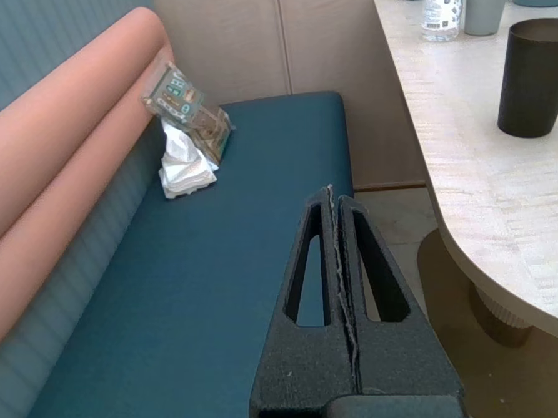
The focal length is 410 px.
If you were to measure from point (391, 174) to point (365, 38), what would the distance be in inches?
21.90

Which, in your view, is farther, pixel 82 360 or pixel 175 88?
pixel 175 88

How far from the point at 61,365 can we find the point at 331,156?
0.735m

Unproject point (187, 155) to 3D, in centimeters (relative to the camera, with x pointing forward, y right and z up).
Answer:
(101.4, -22.2, 13.2)

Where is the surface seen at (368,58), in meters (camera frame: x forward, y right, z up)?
(1.353, 0.299, 0.501)

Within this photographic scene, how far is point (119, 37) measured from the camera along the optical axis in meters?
0.950

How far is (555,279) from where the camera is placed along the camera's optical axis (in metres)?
0.315

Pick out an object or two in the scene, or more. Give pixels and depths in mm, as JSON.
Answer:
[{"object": "cup", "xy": [540, 75], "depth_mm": 430}]

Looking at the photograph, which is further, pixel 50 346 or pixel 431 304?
pixel 431 304

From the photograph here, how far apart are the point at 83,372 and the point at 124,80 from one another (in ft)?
1.987

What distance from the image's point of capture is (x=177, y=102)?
3.443ft

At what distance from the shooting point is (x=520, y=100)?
0.457 meters

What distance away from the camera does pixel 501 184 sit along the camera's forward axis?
41.9cm

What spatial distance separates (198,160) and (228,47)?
1.734ft

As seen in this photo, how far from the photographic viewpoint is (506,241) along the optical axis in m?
0.355

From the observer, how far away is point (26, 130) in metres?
0.633

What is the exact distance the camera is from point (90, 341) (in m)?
0.703

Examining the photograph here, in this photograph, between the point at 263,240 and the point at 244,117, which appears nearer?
the point at 263,240
